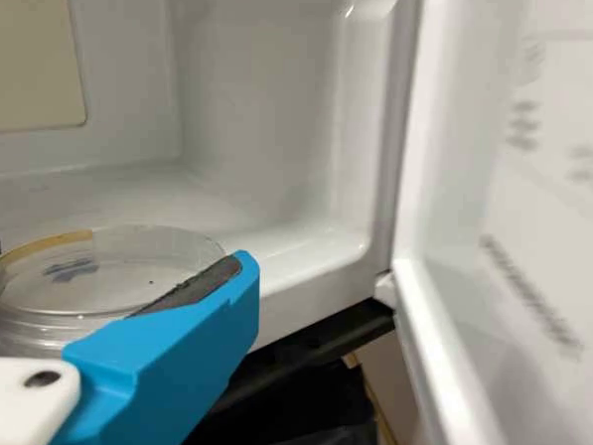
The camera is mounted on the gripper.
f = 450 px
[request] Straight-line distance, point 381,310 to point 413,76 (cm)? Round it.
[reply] 14
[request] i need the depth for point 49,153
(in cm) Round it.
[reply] 41
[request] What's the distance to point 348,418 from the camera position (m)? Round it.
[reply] 0.26
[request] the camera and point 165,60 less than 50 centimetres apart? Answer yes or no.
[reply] yes
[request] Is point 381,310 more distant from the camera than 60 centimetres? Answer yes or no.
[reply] no
